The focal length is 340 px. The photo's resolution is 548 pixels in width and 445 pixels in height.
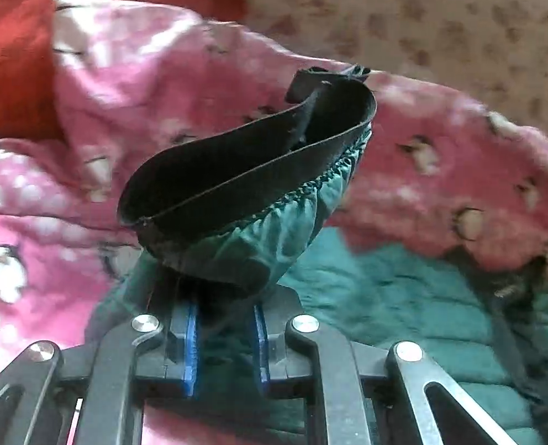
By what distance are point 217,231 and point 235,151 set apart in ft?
0.156

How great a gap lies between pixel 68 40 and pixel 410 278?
1.226 ft

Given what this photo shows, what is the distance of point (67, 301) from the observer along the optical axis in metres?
0.244

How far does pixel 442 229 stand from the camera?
1.250 feet

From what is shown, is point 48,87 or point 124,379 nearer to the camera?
point 124,379

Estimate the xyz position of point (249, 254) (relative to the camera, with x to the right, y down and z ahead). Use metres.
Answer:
(-0.005, 0.007, 0.074)

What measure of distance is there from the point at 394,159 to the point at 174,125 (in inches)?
9.34

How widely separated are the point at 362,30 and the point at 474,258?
1.005ft

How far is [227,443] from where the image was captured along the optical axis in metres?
0.200

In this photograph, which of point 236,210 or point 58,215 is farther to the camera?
point 58,215

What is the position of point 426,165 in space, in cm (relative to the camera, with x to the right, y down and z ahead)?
(17.7, -6.0, 36.0)

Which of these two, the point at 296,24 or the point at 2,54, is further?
the point at 296,24

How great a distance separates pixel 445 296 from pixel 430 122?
191 mm

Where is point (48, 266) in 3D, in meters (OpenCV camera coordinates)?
(-0.182, 0.042, 0.234)

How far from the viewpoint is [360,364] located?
0.072 metres

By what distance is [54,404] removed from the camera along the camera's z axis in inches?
2.11

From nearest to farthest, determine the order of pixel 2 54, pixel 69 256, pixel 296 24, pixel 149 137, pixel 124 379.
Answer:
1. pixel 124 379
2. pixel 2 54
3. pixel 69 256
4. pixel 149 137
5. pixel 296 24

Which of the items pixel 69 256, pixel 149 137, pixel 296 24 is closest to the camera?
pixel 69 256

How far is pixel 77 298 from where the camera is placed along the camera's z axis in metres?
0.253

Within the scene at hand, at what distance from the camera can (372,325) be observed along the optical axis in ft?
0.772

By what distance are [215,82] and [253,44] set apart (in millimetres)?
57

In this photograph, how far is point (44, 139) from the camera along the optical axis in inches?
9.04

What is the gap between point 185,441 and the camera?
0.641ft
